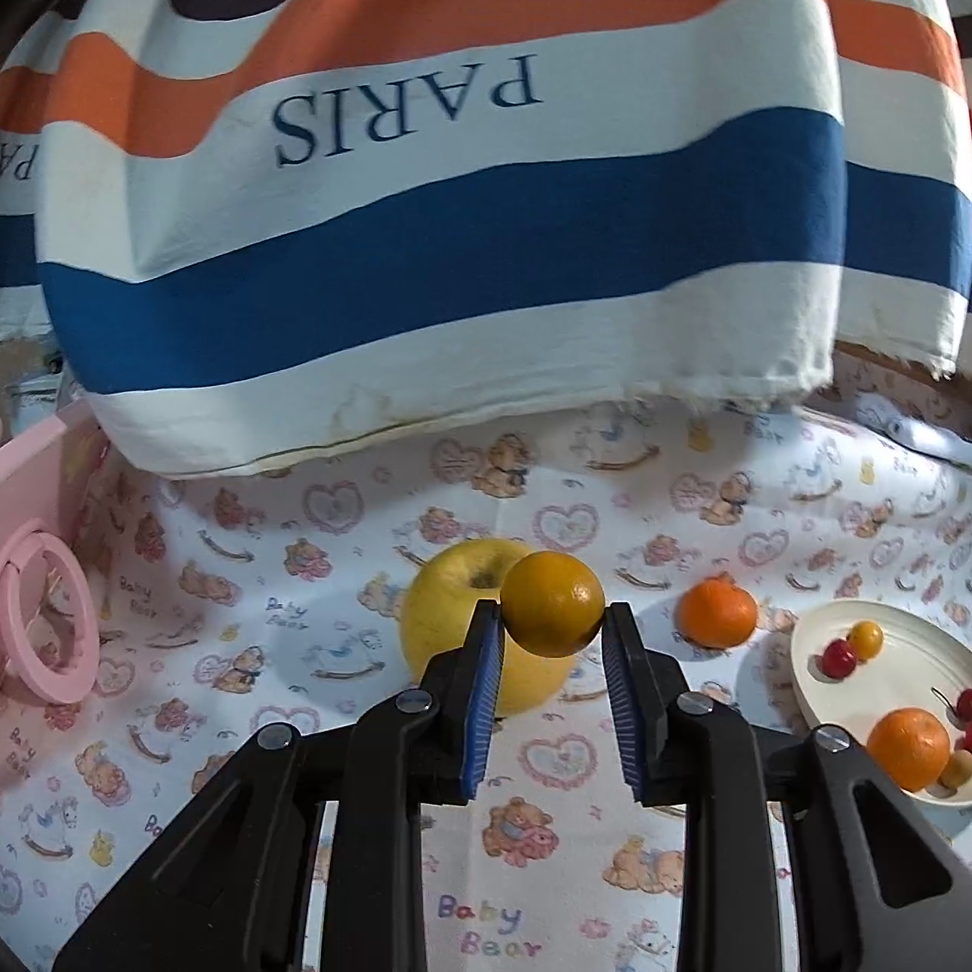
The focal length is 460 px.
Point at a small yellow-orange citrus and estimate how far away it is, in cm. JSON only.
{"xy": [553, 604], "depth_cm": 11.2}
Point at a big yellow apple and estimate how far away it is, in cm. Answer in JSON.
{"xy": [443, 617], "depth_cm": 18.0}
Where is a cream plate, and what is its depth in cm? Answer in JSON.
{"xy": [920, 639], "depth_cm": 26.3}
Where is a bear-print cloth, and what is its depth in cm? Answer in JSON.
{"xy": [369, 519], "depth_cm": 24.3}
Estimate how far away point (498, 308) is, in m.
0.17
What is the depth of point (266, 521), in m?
0.23
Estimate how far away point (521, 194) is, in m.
0.16
